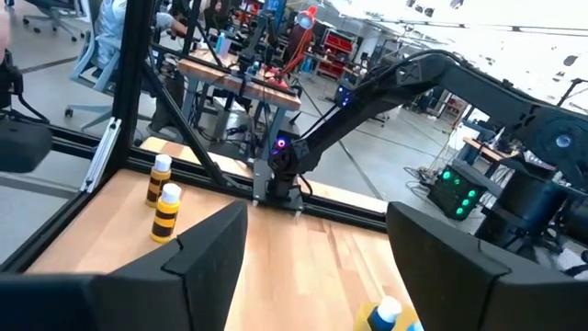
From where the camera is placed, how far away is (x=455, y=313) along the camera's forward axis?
0.070 m

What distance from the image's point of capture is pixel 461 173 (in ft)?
11.314

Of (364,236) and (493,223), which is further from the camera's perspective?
(364,236)

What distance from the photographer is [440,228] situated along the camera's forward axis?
3.21 inches

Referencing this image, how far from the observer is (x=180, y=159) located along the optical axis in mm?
719

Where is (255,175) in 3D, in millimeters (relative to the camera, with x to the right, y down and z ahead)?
(-94, 31, 768)

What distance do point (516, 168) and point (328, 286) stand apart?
35.3 cm

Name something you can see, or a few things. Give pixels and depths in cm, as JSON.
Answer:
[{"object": "small white-capped bottle", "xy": [386, 315], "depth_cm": 40.8}]

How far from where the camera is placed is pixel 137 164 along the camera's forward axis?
0.643 m

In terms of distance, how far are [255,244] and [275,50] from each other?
5.970 feet

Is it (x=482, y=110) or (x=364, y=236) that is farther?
(x=364, y=236)

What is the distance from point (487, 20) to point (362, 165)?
9.458 feet

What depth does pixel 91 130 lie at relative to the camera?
7.124ft

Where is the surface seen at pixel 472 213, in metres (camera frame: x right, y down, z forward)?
(2.204, 0.621, 3.628)

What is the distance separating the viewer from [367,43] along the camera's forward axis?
17.232 feet

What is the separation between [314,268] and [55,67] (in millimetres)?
3641

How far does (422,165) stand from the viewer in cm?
478.9

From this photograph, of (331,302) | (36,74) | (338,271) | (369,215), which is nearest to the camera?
(331,302)
